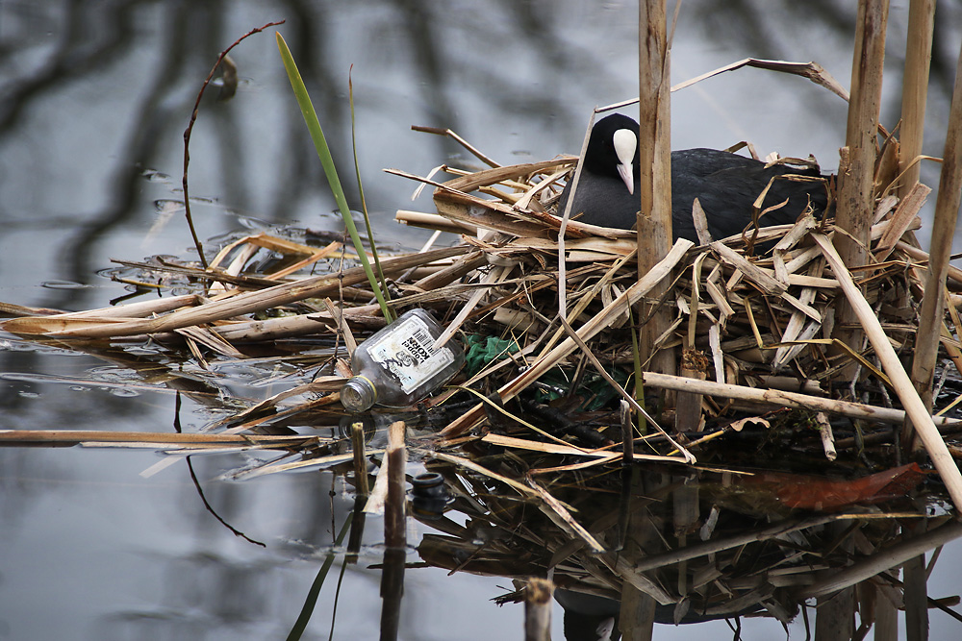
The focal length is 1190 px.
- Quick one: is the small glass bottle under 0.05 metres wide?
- Nope
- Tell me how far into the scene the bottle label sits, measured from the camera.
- 1.30 metres
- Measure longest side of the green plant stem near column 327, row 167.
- 0.31 metres
